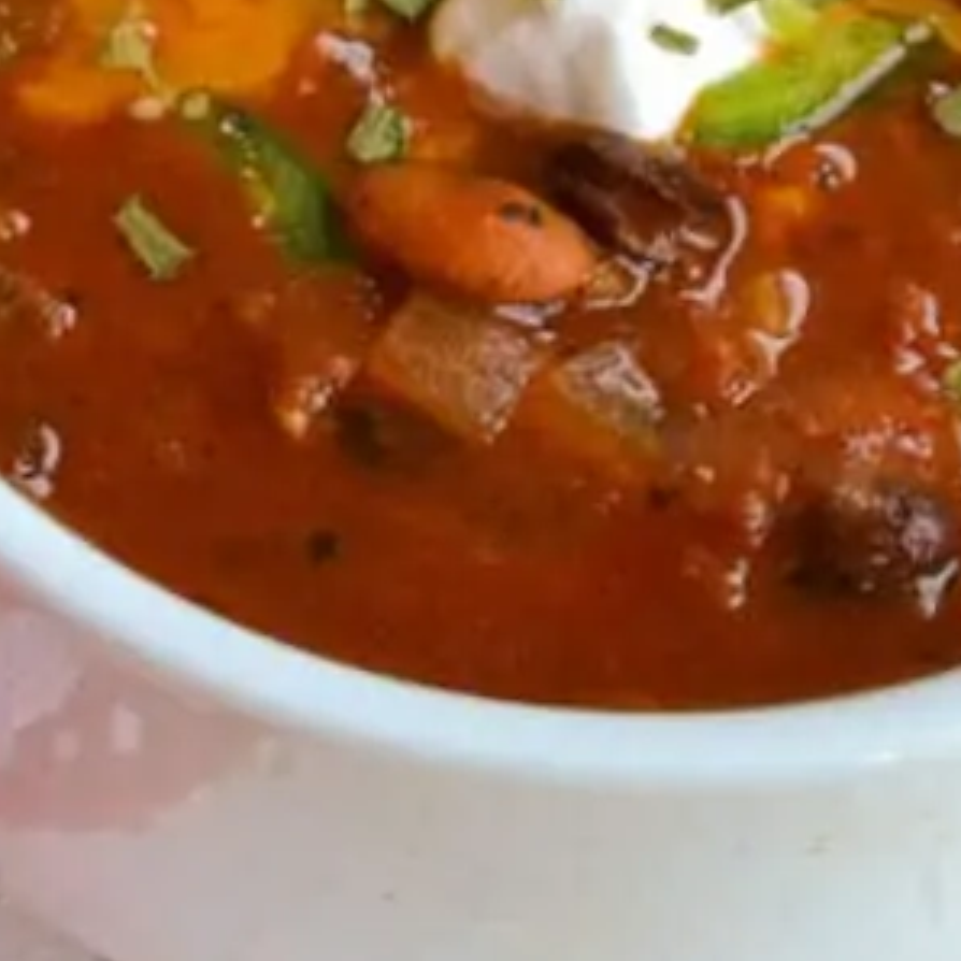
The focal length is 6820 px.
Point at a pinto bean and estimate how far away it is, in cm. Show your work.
Location: (472, 233)
Endpoints: (349, 198), (591, 272)
Span in pixels = sqrt((591 - 349)**2 + (272 - 198)**2) = 253 px
Actual span ~ 1.5 cm
Depth = focal length * actual span / span in pixels = 6820 * 1.5 / 253 = 40.4 cm
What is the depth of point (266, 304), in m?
0.408
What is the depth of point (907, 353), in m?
0.408
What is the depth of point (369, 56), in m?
0.419
